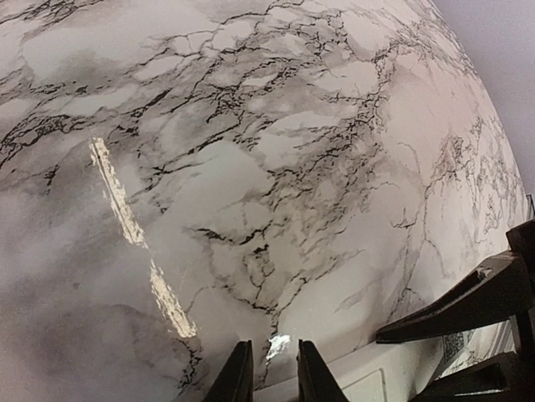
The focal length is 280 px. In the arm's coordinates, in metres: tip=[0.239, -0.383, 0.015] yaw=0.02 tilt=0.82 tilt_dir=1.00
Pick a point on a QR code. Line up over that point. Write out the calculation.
QR code: pixel (454, 342)
Spot straight below the gripper: (259, 346)
Offset right in the picture ≈ 0.118 m
Offset up in the picture ≈ -0.021 m
Picture right, in the arm's axes = (cos(yaw), sin(yaw)) = (cos(0.02), sin(0.02)) = (1.000, 0.020)
Picture up, in the arm's axes = (-sin(yaw), cos(yaw)) = (-0.020, 1.000)
Move = offset right * picture right + offset up * picture up = 0.118 * (1.000, 0.020) + (-0.021) * (-0.020, 1.000) = (0.118, -0.019) m
New position = tip + move = (0.239, -0.383) + (0.118, -0.019) = (0.357, -0.402) m
Distance to move = sqrt(0.118^2 + (-0.019)^2) = 0.120 m
Lined up before moving (within 0.02 m)? 0.120 >= 0.02, so no
